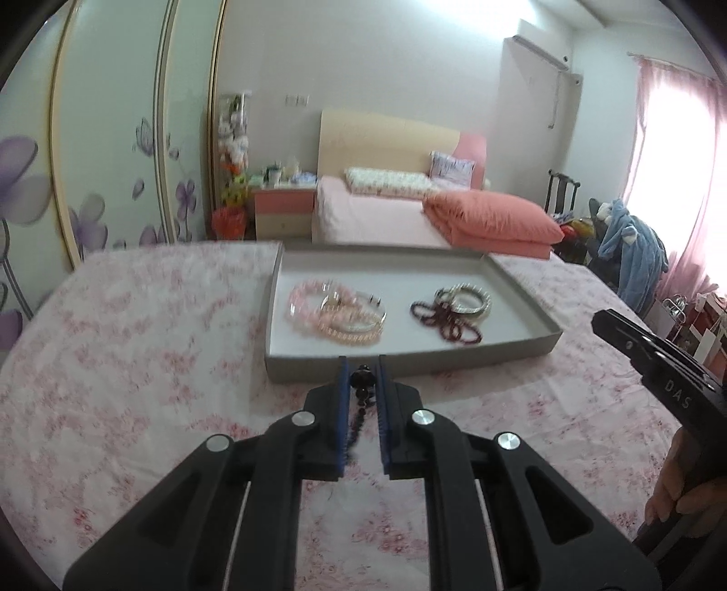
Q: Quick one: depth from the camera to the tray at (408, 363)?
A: 23 centimetres from the camera.
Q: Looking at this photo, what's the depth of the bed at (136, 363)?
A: Roughly 20 centimetres.
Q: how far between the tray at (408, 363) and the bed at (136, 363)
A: Just about 27 centimetres.
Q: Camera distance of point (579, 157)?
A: Maybe 204 centimetres.
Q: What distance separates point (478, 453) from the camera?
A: The camera is 7 centimetres from point (478, 453).
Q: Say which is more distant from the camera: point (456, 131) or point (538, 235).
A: The more distant is point (456, 131).
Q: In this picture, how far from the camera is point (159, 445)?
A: 15 centimetres, roughly.
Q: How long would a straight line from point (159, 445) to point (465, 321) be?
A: About 33 centimetres apart.
